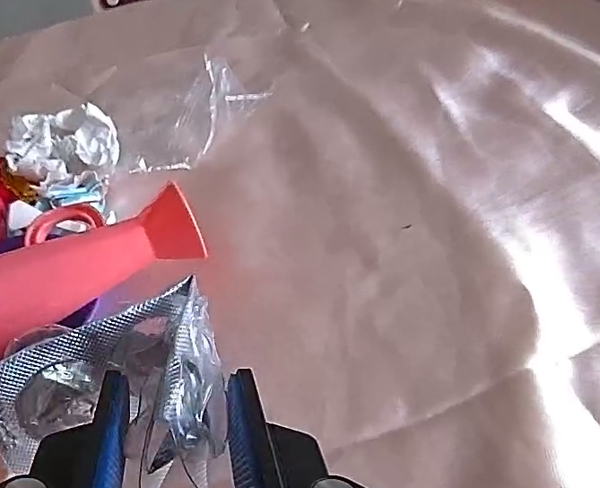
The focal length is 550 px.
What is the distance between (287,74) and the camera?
31.3 cm

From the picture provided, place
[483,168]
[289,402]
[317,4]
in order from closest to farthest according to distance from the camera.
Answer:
[289,402] < [483,168] < [317,4]

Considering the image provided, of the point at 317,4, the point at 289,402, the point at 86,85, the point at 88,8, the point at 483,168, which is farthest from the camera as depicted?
the point at 88,8

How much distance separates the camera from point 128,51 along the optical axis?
1.216ft

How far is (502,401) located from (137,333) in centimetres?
10.6

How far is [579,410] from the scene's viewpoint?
14.5 centimetres

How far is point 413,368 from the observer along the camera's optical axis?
0.536 feet

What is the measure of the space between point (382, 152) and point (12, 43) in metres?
0.382

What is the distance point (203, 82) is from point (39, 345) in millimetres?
188

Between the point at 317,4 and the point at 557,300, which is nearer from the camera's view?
the point at 557,300

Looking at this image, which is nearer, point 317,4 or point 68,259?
point 68,259

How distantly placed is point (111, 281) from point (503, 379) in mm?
129

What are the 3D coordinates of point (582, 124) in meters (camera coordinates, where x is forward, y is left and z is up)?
(0.251, -0.147, 0.059)

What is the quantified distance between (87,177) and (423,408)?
15.4 cm

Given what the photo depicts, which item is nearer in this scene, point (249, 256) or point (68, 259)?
point (68, 259)

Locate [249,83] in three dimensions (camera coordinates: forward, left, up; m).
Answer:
(0.308, 0.027, 0.092)

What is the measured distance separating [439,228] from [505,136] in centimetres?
7.5

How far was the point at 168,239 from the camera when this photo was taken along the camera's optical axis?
6.80 inches

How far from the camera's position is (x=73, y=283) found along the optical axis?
0.543 ft

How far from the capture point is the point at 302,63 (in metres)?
0.321

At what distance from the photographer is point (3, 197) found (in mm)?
204

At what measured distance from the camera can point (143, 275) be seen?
20.2cm

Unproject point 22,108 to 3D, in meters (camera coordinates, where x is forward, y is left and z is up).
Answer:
(0.325, 0.180, 0.092)
